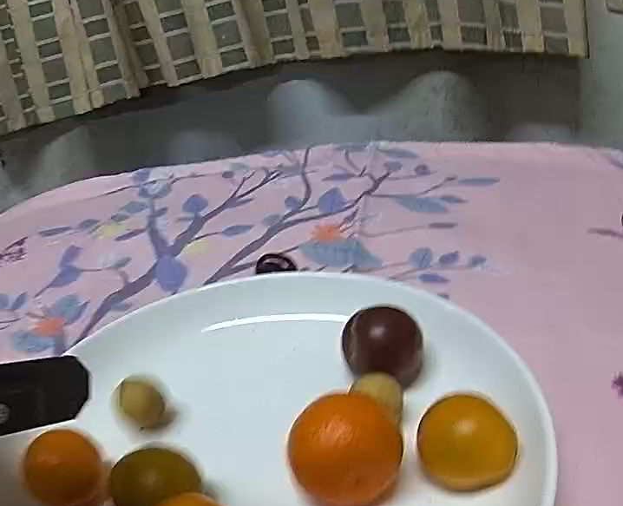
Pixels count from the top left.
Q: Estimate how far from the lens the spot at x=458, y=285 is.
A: 34.7 centimetres
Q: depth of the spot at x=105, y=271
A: 43.3 centimetres
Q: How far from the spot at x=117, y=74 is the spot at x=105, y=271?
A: 54.5 centimetres
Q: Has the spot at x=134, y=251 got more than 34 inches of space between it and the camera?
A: No
